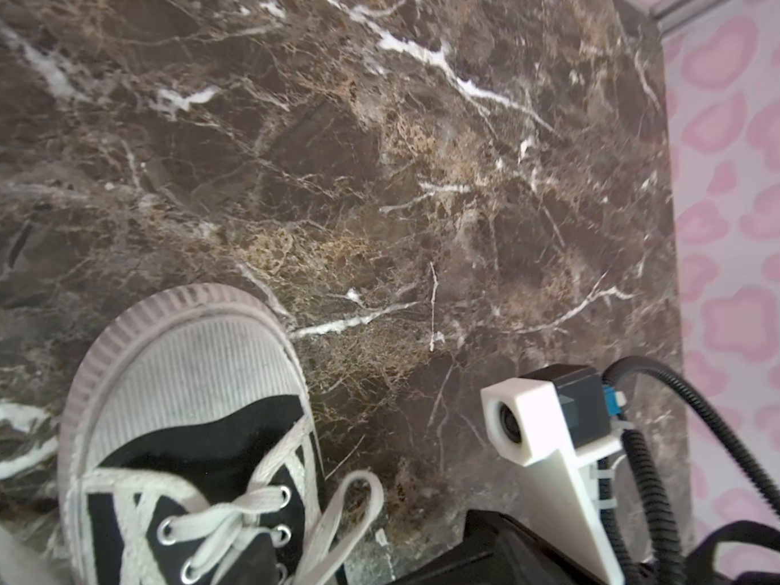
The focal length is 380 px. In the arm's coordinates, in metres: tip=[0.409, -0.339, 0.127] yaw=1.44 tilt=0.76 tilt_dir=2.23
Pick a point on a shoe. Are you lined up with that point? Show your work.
Shoe: at (190, 463)
Where the gripper would land if lowered vertically: (278, 480)
Offset right in the picture ≈ -0.030 m
Offset up in the picture ≈ 0.009 m
Picture right, in the arm's axes = (cos(yaw), sin(yaw)) = (cos(1.44), sin(1.44)) = (0.130, 0.991)
Picture up, in the arm's axes = (-sin(yaw), cos(yaw)) = (-0.991, 0.130)
Move = offset right * picture right + offset up * picture up = -0.030 * (0.130, 0.991) + 0.009 * (-0.991, 0.130) = (-0.013, -0.029) m
Target = tip + move = (0.409, -0.339) + (-0.013, -0.029) = (0.396, -0.368) m
Length of the move = sqrt((-0.013)^2 + (-0.029)^2) = 0.032 m
Lined up (within 0.02 m)? 0.032 >= 0.02, so no
